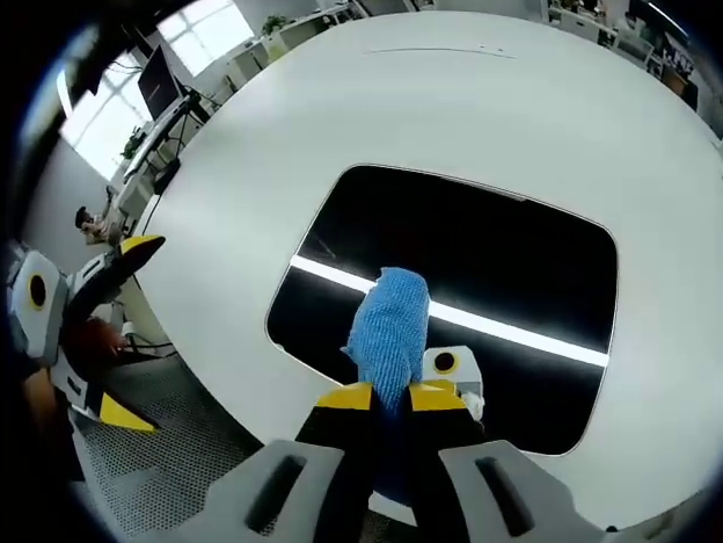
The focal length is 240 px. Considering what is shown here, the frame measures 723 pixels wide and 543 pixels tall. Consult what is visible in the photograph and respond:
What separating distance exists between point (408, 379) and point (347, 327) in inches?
2.48

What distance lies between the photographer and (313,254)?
177 millimetres

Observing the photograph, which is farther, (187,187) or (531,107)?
(187,187)

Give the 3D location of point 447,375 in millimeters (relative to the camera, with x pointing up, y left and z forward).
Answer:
(-55, -45, 115)

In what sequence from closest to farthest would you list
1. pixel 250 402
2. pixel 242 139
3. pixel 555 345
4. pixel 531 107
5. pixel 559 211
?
1. pixel 555 345
2. pixel 559 211
3. pixel 250 402
4. pixel 531 107
5. pixel 242 139

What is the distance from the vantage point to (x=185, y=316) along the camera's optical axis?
0.696 feet

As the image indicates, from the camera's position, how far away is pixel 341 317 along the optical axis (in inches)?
5.97

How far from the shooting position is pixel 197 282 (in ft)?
0.728

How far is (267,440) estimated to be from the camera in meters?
0.139

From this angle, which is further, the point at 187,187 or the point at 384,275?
the point at 187,187

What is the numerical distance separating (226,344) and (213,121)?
2.147 ft

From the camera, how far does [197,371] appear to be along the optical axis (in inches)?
7.13

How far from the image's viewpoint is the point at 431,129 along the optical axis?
0.644 ft

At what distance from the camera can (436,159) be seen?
18.0 cm

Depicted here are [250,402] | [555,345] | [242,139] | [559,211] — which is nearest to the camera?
[555,345]

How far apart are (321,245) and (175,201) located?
1.252 ft

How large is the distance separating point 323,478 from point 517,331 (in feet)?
0.399

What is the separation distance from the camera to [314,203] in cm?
20.1

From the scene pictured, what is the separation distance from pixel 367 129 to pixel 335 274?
16.0cm

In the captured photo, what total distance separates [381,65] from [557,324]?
1.367 feet

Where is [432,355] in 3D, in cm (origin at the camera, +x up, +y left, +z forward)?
(-4.5, -3.8, 12.2)

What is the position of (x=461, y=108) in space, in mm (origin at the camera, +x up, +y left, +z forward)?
(172, -102, 199)
